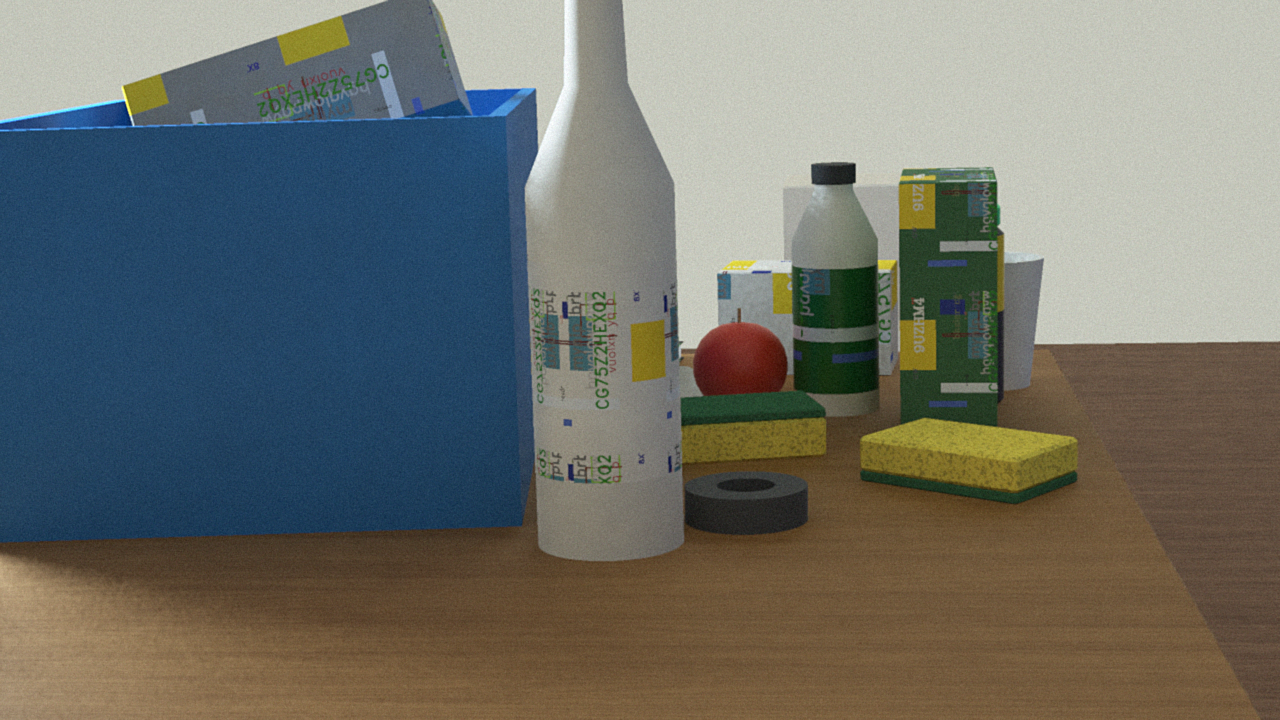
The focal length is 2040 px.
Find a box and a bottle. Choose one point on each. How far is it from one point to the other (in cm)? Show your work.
Box: at (948, 295), depth ≈ 124.1 cm
Bottle: at (836, 297), depth ≈ 135.9 cm
Gap in the image plane ≈ 5.7 cm
Depth gap = 135.9 - 124.1 = 11.8 cm
Total distance = √(gap in the image plane² + depth gap²) = √(5.7² + 11.8²) = 13.1 cm
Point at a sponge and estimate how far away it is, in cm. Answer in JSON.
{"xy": [751, 427], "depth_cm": 124.0}
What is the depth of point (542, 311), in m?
1.022
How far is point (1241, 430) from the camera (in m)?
4.604
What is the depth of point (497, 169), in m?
1.068
